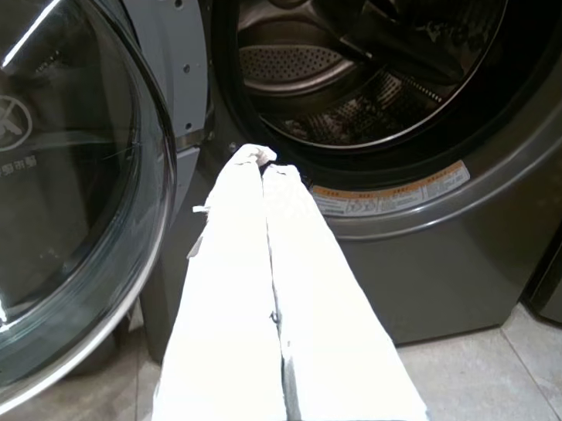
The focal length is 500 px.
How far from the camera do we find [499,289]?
0.912 metres

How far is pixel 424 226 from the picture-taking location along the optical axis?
0.756 meters

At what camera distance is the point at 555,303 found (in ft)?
3.217

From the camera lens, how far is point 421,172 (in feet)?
2.400

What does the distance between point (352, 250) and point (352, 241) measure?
20 mm

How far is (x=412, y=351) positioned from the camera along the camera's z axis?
94.7 cm

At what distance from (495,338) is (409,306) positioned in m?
0.228

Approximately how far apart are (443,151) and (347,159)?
0.428 feet

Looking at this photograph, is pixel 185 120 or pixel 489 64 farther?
pixel 489 64

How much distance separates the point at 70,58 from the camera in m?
0.518

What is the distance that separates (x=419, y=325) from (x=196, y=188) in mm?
506

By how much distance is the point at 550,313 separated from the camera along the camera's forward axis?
0.996 meters

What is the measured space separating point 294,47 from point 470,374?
0.698 meters

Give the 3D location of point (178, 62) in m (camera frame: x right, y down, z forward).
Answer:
(-0.097, -0.140, 0.461)

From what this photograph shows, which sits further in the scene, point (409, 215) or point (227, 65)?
point (409, 215)

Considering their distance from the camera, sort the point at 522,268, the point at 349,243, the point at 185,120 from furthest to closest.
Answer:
1. the point at 522,268
2. the point at 349,243
3. the point at 185,120

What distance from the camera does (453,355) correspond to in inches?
37.42

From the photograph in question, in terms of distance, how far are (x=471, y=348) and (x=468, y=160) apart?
1.298 ft

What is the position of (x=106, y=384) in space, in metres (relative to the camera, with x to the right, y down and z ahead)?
(-0.301, 0.299, 0.837)

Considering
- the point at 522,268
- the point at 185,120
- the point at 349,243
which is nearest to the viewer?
the point at 185,120

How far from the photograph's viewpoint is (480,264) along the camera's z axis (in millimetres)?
852

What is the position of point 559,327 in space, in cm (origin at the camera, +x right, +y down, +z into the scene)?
(51.9, 21.9, 102.2)
